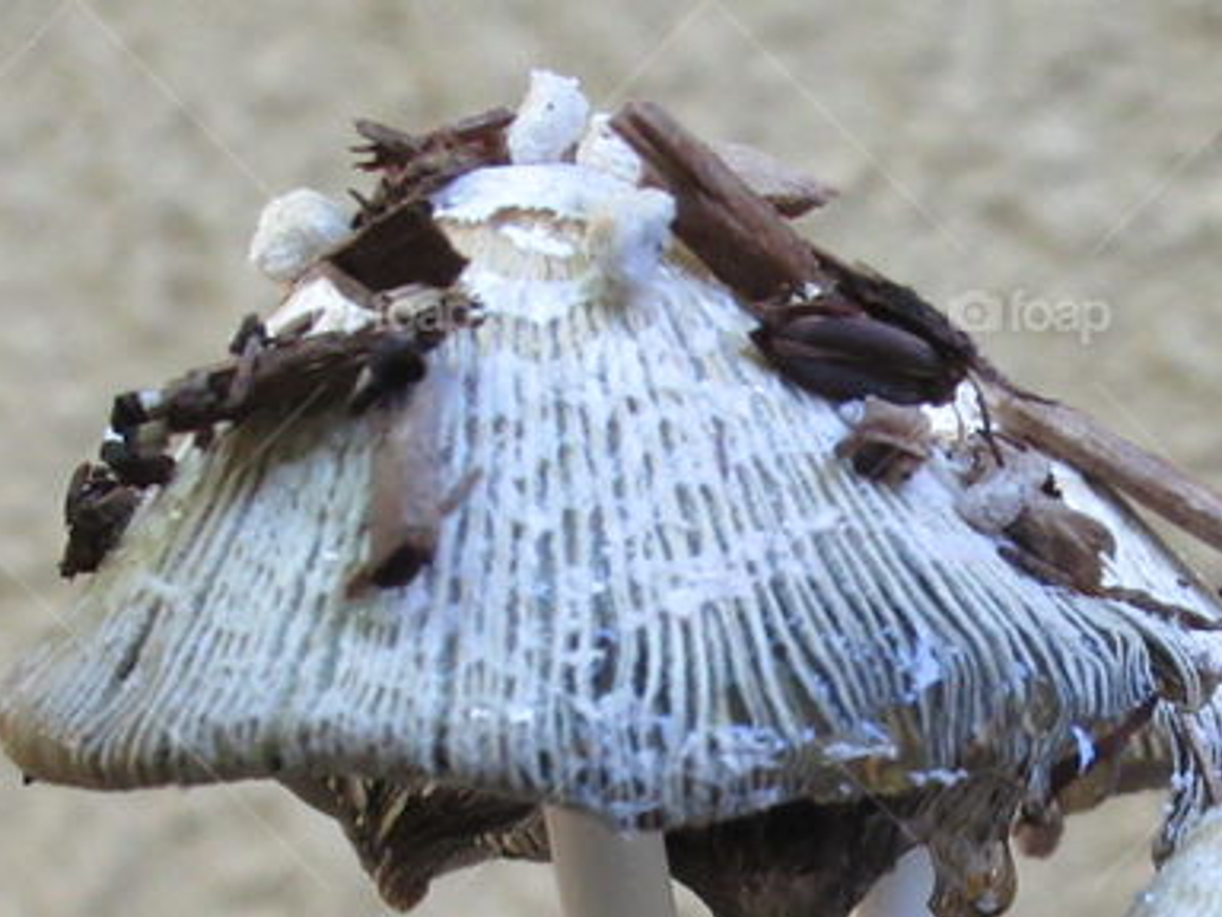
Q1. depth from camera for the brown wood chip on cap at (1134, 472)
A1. About 25.5 cm.

